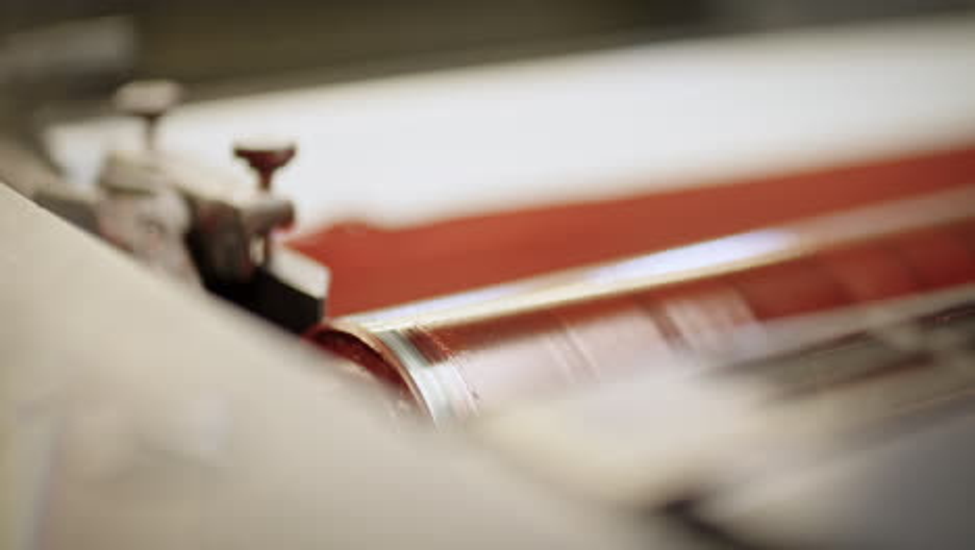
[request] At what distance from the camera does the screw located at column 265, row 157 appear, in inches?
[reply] The screw located at column 265, row 157 appears at a camera distance of 22.8in.
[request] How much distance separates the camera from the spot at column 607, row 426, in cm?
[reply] The range from the camera to the spot at column 607, row 426 is 35.1cm.
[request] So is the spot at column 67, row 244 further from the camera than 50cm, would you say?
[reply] no
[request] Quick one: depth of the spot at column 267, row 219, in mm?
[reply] The camera is separated from the spot at column 267, row 219 by 563mm.
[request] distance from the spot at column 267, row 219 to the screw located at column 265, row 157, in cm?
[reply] Straight-line distance, the spot at column 267, row 219 to the screw located at column 265, row 157: 2.7cm.
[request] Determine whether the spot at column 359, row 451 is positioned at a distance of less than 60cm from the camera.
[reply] yes
